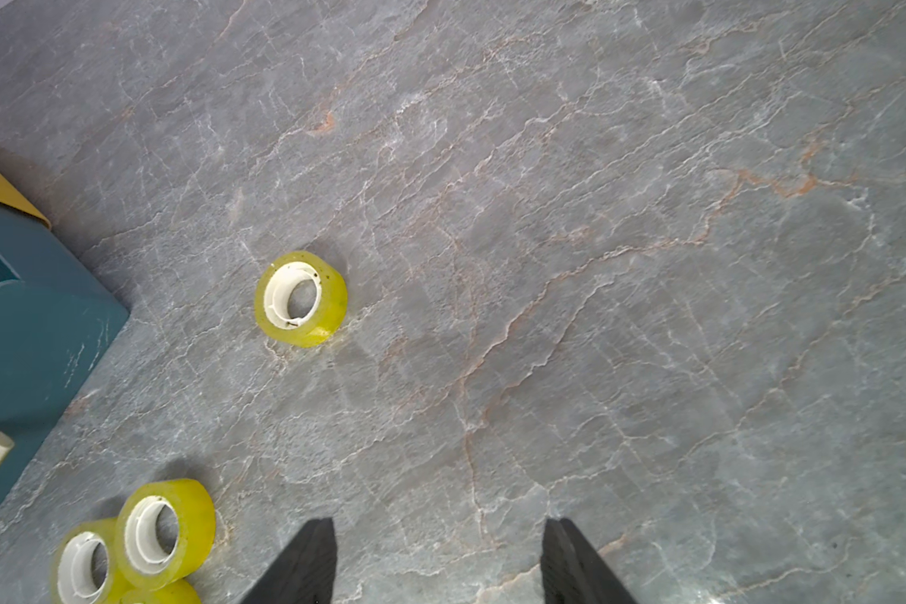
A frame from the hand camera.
How wide is the lone roll at <334, 314> from the gripper's point of view in inches?
Answer: Around 2.0 inches
From where the camera stands, is the lone roll at <334, 314> or the table at <664, 281> closer?
Answer: The table
